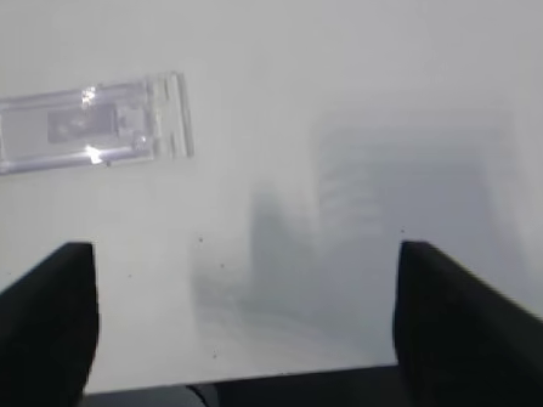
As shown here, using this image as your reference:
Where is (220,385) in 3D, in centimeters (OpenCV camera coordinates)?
(-2.2, 7.9, 26.5)

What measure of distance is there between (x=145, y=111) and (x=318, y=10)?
0.299ft

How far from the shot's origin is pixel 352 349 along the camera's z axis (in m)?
0.262

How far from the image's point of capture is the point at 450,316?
0.097m

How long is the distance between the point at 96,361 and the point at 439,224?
15.9cm

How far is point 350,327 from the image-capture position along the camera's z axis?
262 millimetres

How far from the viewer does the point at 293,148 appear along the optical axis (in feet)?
0.863

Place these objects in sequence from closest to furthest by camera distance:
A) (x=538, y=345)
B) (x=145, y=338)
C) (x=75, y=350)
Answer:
(x=538, y=345)
(x=75, y=350)
(x=145, y=338)

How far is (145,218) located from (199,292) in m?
0.040

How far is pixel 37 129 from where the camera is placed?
0.259 meters

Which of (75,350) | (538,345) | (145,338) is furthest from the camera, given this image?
(145,338)

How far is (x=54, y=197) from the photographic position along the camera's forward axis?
10.19 inches

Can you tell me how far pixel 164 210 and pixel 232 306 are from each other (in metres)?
0.051

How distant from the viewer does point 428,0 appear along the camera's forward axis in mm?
267

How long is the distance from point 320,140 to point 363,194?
31mm

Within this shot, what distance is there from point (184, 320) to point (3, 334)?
18.0 cm

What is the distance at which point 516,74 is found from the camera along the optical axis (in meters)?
0.267

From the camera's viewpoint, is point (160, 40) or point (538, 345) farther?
point (160, 40)

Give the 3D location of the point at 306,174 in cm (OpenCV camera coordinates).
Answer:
(1.6, -1.3, 26.3)

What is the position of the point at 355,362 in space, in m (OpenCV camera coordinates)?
(0.035, 0.067, 0.261)

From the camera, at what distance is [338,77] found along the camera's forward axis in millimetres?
265

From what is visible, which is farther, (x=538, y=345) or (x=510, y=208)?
(x=510, y=208)
